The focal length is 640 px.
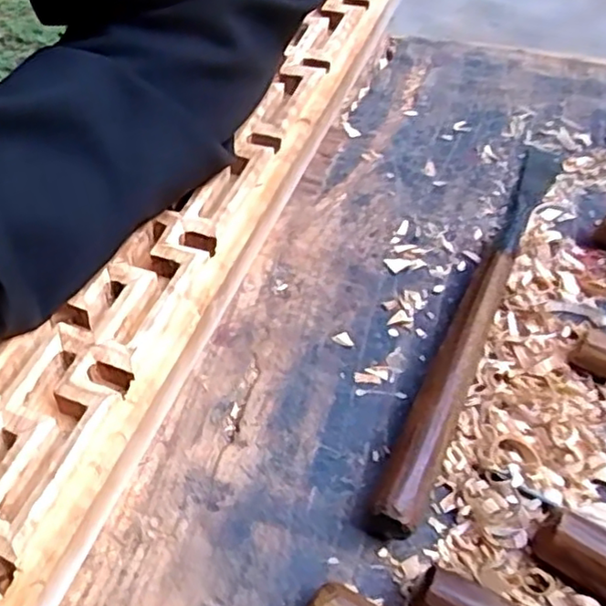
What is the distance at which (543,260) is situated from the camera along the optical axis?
34.7 cm

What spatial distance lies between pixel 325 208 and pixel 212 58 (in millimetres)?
111

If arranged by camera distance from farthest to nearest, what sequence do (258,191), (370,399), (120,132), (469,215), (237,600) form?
(469,215)
(258,191)
(370,399)
(120,132)
(237,600)

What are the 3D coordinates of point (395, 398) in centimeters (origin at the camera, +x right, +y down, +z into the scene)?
(3.5, 4.1, 28.4)

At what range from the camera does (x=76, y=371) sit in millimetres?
234

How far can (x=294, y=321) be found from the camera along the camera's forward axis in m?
0.303

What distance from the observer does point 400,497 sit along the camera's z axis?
233 millimetres

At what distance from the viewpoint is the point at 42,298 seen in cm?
24.7

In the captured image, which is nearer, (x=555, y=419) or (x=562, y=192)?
(x=555, y=419)

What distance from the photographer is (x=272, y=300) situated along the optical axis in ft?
1.019

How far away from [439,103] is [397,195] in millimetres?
102

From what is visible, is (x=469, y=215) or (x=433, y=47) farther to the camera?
(x=433, y=47)

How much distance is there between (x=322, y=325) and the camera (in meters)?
0.304

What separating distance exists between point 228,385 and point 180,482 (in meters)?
0.050

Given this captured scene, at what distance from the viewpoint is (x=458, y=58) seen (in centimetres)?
47.4

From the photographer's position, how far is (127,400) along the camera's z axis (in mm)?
235

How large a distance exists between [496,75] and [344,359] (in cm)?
26.4

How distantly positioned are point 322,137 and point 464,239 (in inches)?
4.16

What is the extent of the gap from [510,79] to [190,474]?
35.0 cm

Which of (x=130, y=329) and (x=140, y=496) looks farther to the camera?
(x=130, y=329)

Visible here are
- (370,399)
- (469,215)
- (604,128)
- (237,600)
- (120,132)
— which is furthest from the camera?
(604,128)

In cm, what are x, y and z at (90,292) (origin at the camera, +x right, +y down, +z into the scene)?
(-9.2, -0.5, 26.3)

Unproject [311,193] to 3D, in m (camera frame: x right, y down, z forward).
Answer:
(0.001, -0.060, 0.367)
